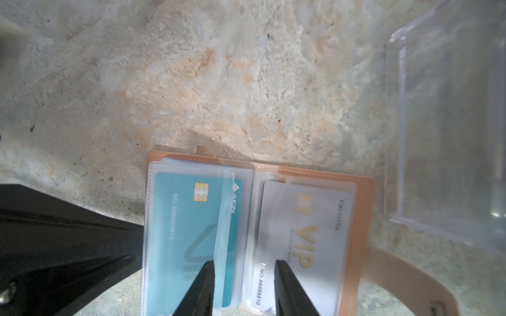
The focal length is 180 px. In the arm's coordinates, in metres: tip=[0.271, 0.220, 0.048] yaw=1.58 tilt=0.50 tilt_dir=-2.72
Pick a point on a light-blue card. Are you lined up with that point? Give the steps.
Light-blue card: at (186, 232)
Spot straight below the gripper: (256, 241)
Offset right in the picture ≈ -0.045 m
Offset up in the picture ≈ 0.009 m
Picture right, in the arm's axes = (cos(yaw), sin(yaw)) = (cos(1.58), sin(1.58)) = (-0.009, 1.000)
Picture up, in the arm's axes = (-sin(yaw), cos(yaw)) = (-1.000, -0.009)
Move = offset right · picture right + offset up · picture up = -0.045 · (-0.009, 1.000) + 0.009 · (-1.000, -0.009) = (-0.009, -0.045) m
Target = tip + move = (0.271, 0.220) + (-0.009, -0.045) = (0.262, 0.175) m
Length of the move = √((-0.009)² + (-0.045)²) = 0.046 m
Lined up (within 0.02 m)? 0.046 ≥ 0.02, so no
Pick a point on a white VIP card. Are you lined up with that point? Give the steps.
White VIP card: at (309, 232)
Spot straight below the gripper: (256, 241)
Offset right in the picture ≈ 0.036 m
Offset up in the picture ≈ 0.009 m
Picture right, in the arm's axes = (cos(yaw), sin(yaw)) = (cos(1.58), sin(1.58)) = (-0.009, 1.000)
Picture up, in the arm's axes = (-sin(yaw), cos(yaw)) = (-1.000, -0.009)
Move = offset right · picture right + offset up · picture up = 0.036 · (-0.009, 1.000) + 0.009 · (-1.000, -0.009) = (-0.009, 0.036) m
Target = tip + move = (0.271, 0.220) + (-0.009, 0.036) = (0.262, 0.256) m
Length of the move = √((-0.009)² + 0.036²) = 0.037 m
Lined up (within 0.02 m)? 0.037 ≥ 0.02, so no
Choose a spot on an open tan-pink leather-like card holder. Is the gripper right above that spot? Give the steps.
Open tan-pink leather-like card holder: at (364, 213)
Spot straight below the gripper: (256, 241)
Offset right in the picture ≈ 0.071 m
Offset up in the picture ≈ 0.022 m
Picture right, in the arm's axes = (cos(yaw), sin(yaw)) = (cos(1.58), sin(1.58)) = (-0.009, 1.000)
Picture up, in the arm's axes = (-sin(yaw), cos(yaw)) = (-1.000, -0.009)
Move = offset right · picture right + offset up · picture up = 0.071 · (-0.009, 1.000) + 0.022 · (-1.000, -0.009) = (-0.023, 0.071) m
Target = tip + move = (0.271, 0.220) + (-0.023, 0.071) = (0.248, 0.291) m
Length of the move = √((-0.023)² + 0.071²) = 0.075 m
Lined up (within 0.02 m)? 0.075 ≥ 0.02, so no
